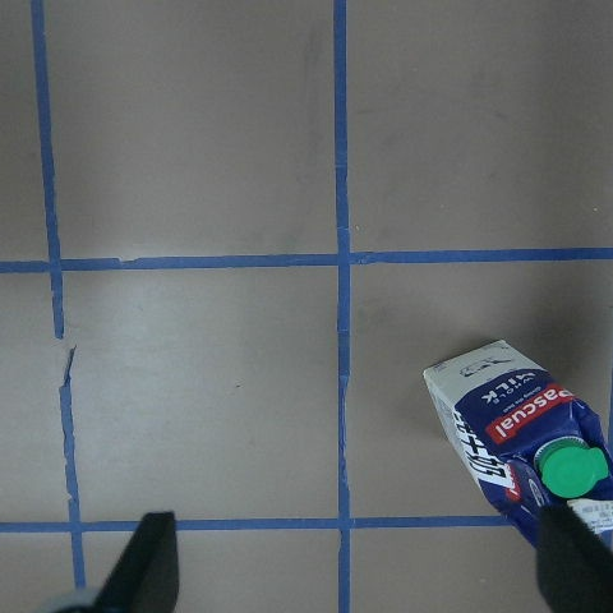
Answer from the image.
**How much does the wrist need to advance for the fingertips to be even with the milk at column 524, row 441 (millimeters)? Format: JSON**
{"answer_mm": 174}

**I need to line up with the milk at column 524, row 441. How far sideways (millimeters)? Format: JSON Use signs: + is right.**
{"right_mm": 110}

